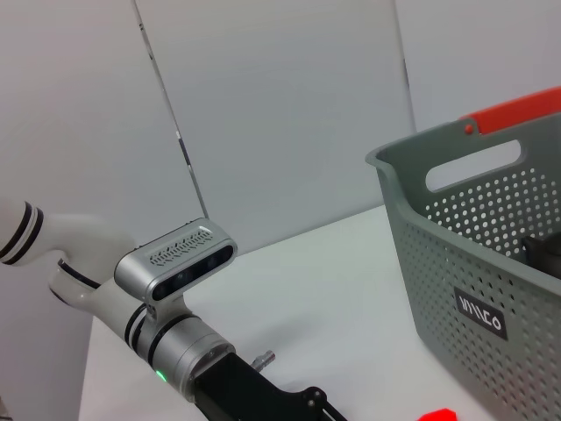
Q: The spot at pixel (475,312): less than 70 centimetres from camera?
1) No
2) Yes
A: 2)
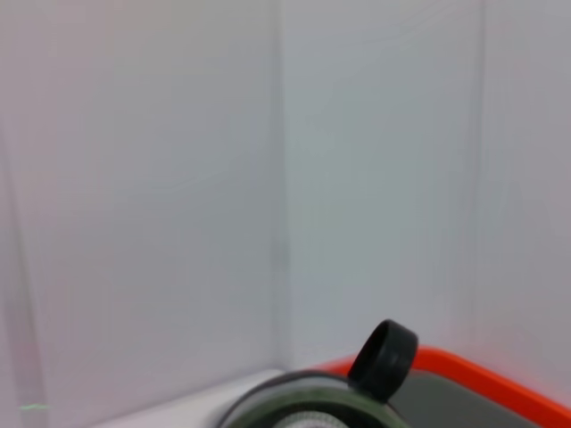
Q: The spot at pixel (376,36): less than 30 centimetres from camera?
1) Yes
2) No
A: 2)
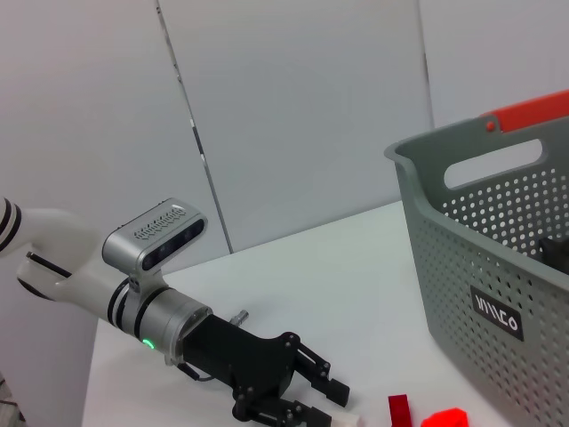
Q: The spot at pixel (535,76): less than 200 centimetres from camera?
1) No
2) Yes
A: 2)
